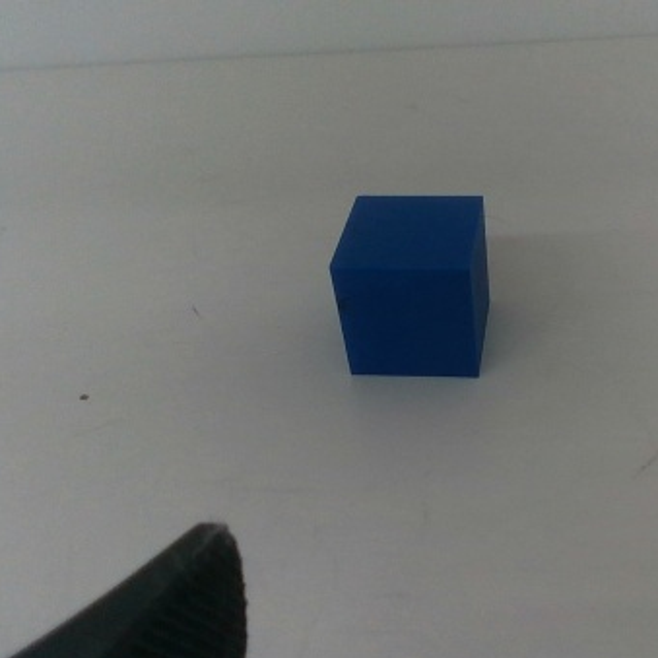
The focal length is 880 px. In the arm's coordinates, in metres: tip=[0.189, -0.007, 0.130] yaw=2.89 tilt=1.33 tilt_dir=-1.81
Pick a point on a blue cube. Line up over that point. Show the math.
Blue cube: at (410, 284)
Spot straight below the gripper: below the picture
Error right in the picture ≈ -0.029 m
Error up in the picture ≈ 0.190 m
Picture right, in the arm's axes = (cos(yaw), sin(yaw)) = (cos(2.89), sin(2.89)) = (-0.969, 0.249)
Picture up, in the arm's axes = (-sin(yaw), cos(yaw)) = (-0.249, -0.969)
Move = error right · picture right + error up · picture up = -0.029 · (-0.969, 0.249) + 0.190 · (-0.249, -0.969) = (-0.019, -0.191) m
Goal = tip + move = (0.189, -0.007) + (-0.019, -0.191) = (0.170, -0.198) m
Length of the move = √((-0.019)² + (-0.191)²) = 0.192 m
Lined up before the move (within 0.02 m)? 0.192 ≥ 0.02, so no
